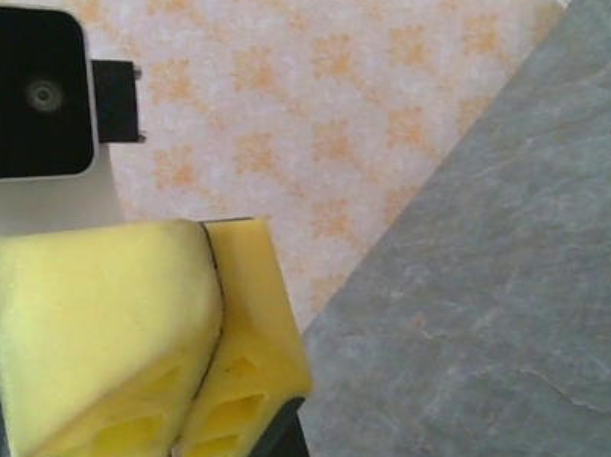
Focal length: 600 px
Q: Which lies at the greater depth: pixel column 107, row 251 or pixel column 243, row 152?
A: Pixel column 243, row 152.
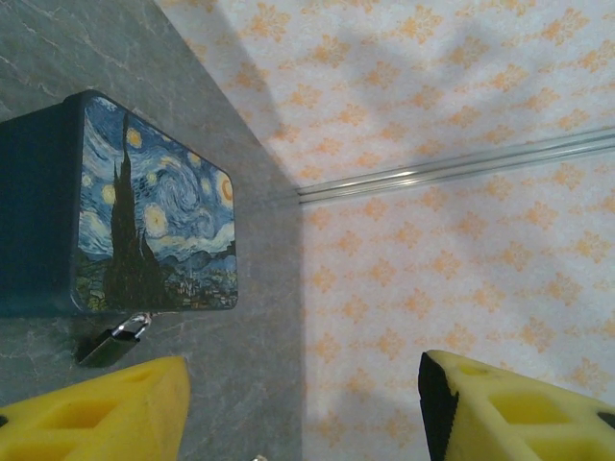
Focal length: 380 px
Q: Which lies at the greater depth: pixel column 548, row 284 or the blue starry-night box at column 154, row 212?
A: Pixel column 548, row 284.
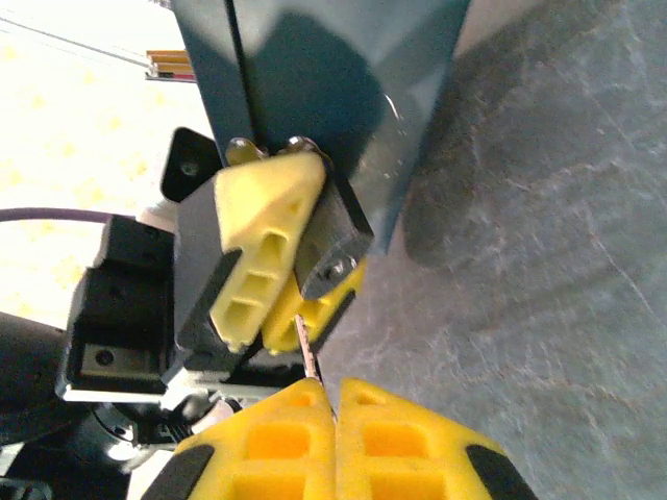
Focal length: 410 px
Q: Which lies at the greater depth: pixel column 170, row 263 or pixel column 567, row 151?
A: Pixel column 170, row 263.
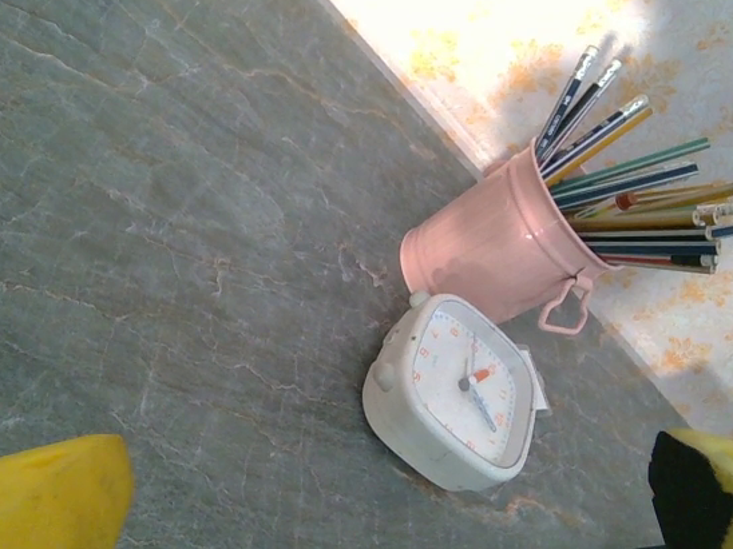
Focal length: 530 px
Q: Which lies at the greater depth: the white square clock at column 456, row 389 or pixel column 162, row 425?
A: The white square clock at column 456, row 389.
